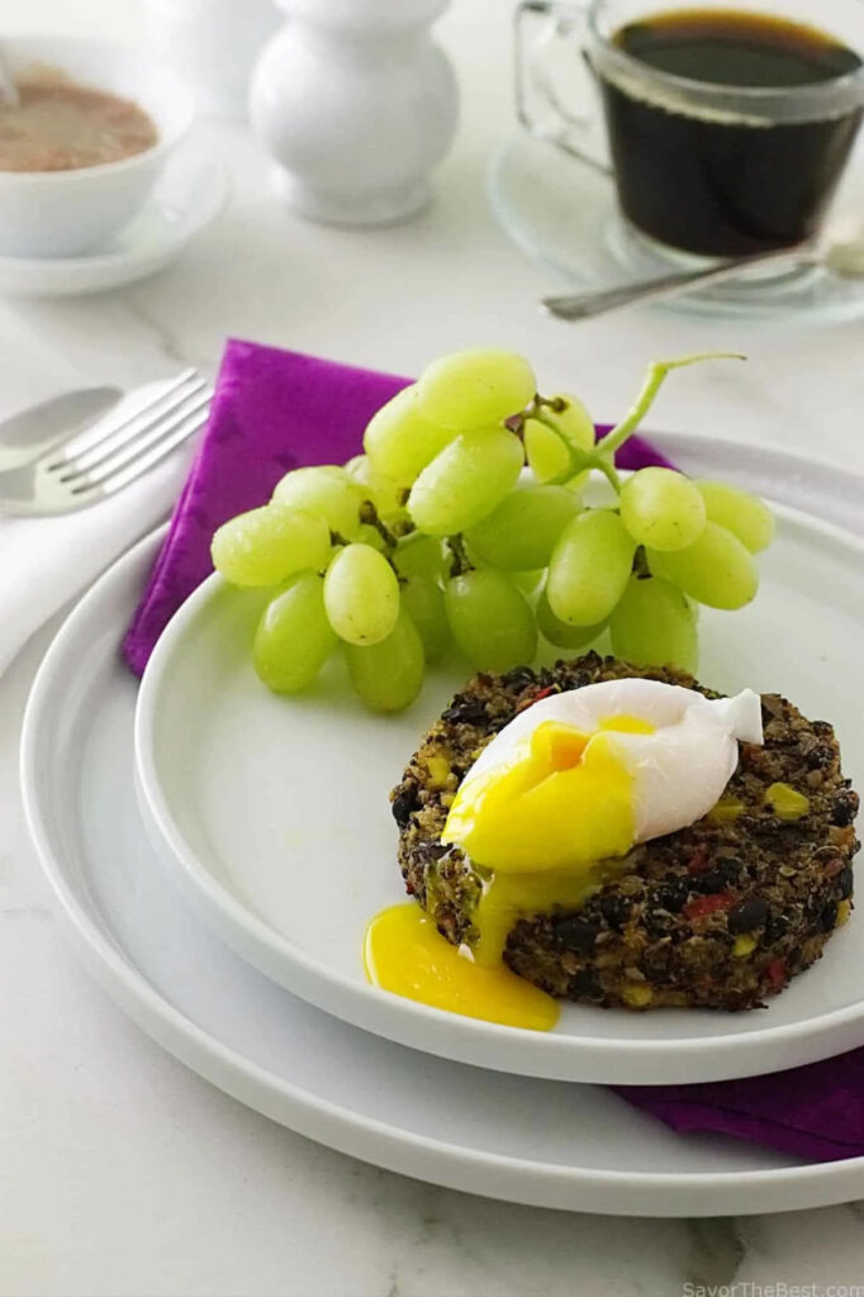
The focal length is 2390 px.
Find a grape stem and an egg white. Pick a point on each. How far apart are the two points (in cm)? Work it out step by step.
Grape stem: at (650, 394), depth ≈ 53.2 cm
Egg white: at (655, 756), depth ≈ 47.0 cm
Offset in the image plane ≈ 7.8 cm
Depth offset = 53.2 − 47.0 = 6.2 cm
Distance = √(offset in the image plane² + depth offset²) = √(7.8² + 6.2²) = 10.0 cm
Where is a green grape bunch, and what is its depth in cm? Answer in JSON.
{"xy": [488, 540], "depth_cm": 53.7}
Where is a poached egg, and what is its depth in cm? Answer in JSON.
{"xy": [559, 826], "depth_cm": 45.7}
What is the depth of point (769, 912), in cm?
45.8
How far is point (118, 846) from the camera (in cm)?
50.5
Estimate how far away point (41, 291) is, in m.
0.699
